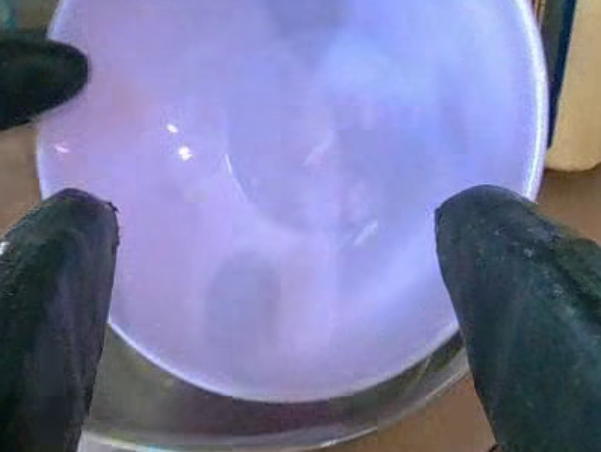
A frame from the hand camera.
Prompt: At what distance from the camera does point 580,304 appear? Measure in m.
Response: 0.069 m.

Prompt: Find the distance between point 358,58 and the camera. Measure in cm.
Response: 19.3 cm.

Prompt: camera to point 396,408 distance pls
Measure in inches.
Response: 7.1 in.

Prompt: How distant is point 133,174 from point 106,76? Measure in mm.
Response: 34 mm.

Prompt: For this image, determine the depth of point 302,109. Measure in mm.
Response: 204 mm.

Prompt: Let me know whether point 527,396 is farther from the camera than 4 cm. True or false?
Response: True.

